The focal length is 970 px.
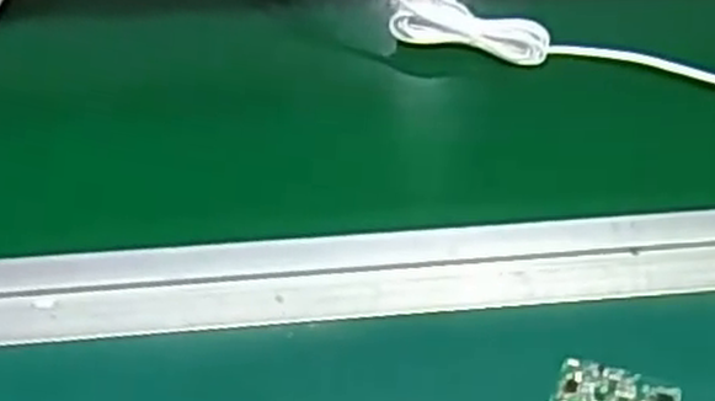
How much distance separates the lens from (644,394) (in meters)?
0.28

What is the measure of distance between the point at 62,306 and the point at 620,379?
24.1cm

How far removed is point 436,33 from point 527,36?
46 millimetres

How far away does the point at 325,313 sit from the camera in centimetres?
40.1

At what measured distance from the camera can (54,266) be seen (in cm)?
43.0

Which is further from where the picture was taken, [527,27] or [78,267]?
[527,27]

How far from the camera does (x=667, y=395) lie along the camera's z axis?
27.4cm

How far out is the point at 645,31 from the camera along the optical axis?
69.1 centimetres

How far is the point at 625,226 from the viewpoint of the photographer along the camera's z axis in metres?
0.42

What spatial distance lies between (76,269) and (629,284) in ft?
0.78

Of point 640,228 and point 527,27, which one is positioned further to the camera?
point 527,27

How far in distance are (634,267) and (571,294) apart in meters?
0.03

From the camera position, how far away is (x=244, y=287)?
412 mm

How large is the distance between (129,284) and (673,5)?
45.2 cm

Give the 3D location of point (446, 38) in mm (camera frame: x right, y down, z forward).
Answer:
(45, -82, 491)

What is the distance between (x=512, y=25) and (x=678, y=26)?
253mm

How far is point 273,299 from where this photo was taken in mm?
405

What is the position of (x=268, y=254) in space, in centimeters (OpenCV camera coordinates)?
(-3.8, 2.3, 42.4)

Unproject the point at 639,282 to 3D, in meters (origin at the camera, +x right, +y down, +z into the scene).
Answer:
(0.122, 0.035, 0.411)

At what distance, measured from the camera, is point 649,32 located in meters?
0.69
